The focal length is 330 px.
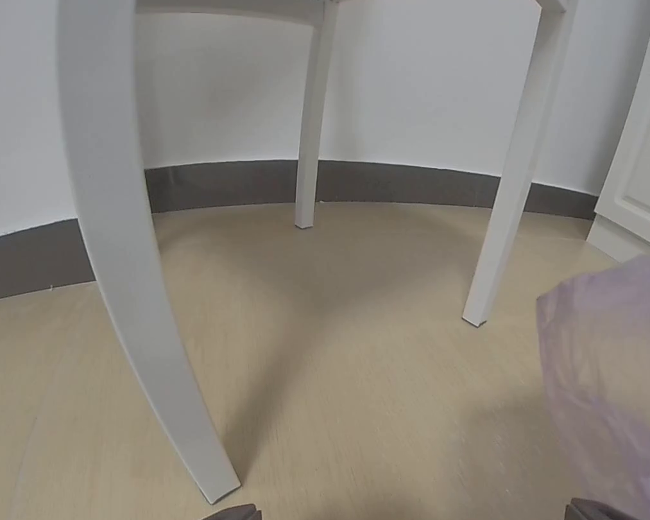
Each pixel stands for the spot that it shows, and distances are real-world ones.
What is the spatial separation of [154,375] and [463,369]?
0.909ft

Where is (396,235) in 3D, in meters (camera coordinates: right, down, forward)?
(0.132, -0.048, 0.624)

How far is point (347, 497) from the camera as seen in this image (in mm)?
185

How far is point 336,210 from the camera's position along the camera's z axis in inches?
28.79

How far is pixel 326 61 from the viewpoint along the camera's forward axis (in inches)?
20.18

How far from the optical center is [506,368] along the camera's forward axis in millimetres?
300

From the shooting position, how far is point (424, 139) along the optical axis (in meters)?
0.774

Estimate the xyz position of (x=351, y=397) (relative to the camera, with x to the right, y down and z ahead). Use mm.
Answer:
(20, 117, 269)

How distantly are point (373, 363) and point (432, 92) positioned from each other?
2.204 ft

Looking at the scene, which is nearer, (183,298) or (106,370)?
(106,370)

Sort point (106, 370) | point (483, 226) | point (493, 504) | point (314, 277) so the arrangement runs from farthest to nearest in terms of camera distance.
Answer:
point (483, 226) > point (314, 277) > point (106, 370) > point (493, 504)

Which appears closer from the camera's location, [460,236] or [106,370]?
[106,370]

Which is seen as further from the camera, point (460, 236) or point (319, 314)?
point (460, 236)

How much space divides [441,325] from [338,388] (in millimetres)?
159

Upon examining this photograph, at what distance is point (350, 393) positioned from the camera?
0.273 metres

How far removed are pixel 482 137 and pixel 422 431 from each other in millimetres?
789

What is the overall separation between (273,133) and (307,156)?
176mm

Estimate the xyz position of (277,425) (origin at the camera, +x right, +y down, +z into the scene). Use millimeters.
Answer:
(-42, 127, 242)

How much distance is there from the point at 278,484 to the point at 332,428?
0.063m

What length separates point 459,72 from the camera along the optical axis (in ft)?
2.331

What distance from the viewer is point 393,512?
0.172 m

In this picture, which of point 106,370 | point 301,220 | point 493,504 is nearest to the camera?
point 493,504

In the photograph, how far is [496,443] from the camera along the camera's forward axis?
0.712 feet
